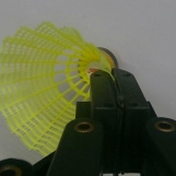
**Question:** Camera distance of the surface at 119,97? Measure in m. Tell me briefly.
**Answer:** 0.086 m from the camera.

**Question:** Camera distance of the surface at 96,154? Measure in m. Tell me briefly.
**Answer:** 0.061 m from the camera.

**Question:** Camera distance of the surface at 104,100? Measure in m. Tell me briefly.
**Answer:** 0.084 m from the camera.

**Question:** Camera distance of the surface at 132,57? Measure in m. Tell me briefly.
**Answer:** 0.190 m from the camera.

